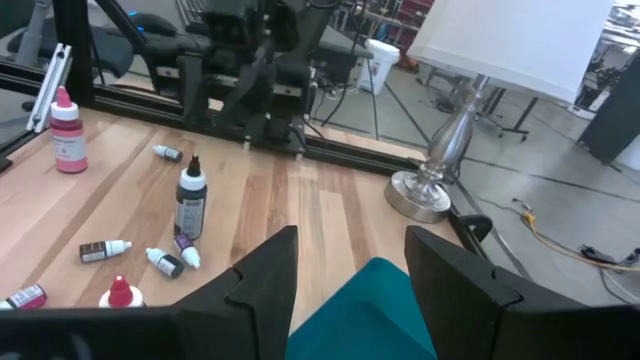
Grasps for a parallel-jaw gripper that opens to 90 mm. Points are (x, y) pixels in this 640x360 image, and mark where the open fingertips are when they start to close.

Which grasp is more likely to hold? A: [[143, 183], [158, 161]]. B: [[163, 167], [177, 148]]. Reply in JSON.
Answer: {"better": "B", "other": "misses"}

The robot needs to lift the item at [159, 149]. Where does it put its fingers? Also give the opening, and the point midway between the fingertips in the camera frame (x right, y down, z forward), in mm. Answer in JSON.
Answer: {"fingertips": [[146, 148], [185, 163]], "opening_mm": 72, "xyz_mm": [-256, -42, 538]}

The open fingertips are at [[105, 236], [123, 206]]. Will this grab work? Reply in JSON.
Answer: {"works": false, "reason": "misses"}

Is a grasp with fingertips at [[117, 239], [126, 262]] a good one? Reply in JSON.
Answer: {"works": true}

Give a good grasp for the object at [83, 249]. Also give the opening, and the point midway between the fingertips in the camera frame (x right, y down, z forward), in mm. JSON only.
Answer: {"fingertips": [[101, 273], [123, 236]], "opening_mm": 56, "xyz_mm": [-233, 81, 363]}

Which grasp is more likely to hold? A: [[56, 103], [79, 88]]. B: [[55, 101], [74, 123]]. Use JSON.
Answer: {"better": "B", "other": "misses"}

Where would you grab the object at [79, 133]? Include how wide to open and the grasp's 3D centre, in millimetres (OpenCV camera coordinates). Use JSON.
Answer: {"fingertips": [[44, 112], [85, 112]], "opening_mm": 41, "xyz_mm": [-326, -89, 412]}

